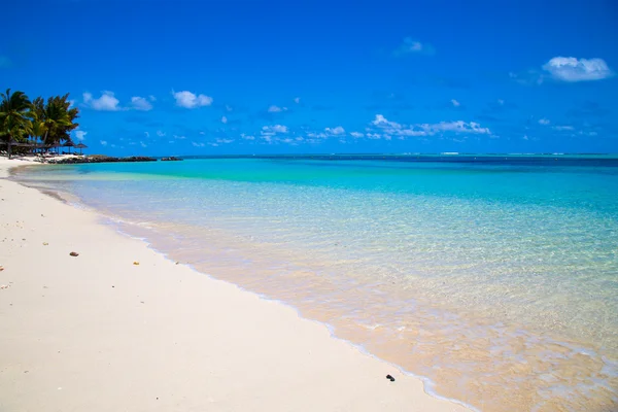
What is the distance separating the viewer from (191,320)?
4262mm

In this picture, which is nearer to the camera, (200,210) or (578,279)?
(578,279)

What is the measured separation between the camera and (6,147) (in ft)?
193

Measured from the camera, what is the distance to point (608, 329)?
14.7 feet

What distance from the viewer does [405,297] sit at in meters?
5.34

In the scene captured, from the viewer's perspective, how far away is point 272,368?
11.1ft

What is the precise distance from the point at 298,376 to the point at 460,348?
1.65m

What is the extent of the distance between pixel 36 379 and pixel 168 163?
8087 centimetres

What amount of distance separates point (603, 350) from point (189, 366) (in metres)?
3.79

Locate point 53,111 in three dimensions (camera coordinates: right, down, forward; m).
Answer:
(-37.85, -13.94, 62.34)

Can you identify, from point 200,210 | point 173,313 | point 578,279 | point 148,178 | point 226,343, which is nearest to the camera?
point 226,343

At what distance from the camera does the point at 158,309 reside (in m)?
4.56

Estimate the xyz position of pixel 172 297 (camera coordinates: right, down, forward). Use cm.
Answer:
(-161, 108, 499)

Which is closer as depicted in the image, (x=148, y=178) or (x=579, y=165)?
(x=148, y=178)

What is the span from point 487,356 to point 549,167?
56.6 meters

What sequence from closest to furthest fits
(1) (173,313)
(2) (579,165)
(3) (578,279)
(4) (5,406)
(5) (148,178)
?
(4) (5,406)
(1) (173,313)
(3) (578,279)
(5) (148,178)
(2) (579,165)

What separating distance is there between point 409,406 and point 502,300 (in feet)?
9.41

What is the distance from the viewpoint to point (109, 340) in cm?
370

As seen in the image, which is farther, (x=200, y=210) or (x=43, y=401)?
(x=200, y=210)

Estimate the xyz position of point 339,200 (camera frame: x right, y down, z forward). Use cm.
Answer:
(115, -21, 1598)

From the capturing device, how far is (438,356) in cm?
377

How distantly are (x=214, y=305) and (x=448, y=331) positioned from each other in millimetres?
2533

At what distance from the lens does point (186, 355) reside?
3.49m
